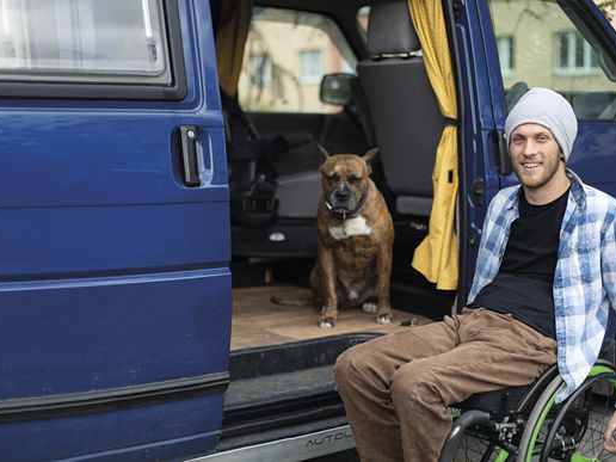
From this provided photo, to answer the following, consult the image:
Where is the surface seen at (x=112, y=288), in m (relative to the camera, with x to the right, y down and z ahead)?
(-0.59, 0.17, 2.55)

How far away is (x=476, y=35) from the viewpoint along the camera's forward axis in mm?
3553

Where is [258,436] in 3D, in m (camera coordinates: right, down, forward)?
(-0.18, 0.74, 3.04)

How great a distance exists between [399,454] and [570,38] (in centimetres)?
239

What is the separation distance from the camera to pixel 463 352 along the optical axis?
274 centimetres

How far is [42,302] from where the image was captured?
2448mm

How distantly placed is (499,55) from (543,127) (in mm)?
990

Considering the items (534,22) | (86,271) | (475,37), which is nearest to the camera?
(86,271)

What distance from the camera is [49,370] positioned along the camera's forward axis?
2.49 meters

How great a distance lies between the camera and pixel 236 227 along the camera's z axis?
5.62m

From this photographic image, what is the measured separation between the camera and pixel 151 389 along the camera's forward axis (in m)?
2.65

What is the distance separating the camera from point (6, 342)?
7.93 ft

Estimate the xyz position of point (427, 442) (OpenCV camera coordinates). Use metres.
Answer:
(0.36, 0.64, 2.57)

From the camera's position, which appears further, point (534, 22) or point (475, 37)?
point (534, 22)

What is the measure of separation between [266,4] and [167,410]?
3.95 m

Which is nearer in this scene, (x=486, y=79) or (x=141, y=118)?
(x=141, y=118)

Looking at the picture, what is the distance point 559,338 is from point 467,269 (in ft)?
2.70

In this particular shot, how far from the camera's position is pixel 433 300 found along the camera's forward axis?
4.61 metres

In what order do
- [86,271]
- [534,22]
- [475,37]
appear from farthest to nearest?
[534,22]
[475,37]
[86,271]

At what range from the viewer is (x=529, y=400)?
2763 mm

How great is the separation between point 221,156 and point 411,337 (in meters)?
0.90

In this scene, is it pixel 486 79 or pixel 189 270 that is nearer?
pixel 189 270

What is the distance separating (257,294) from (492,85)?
7.46 ft
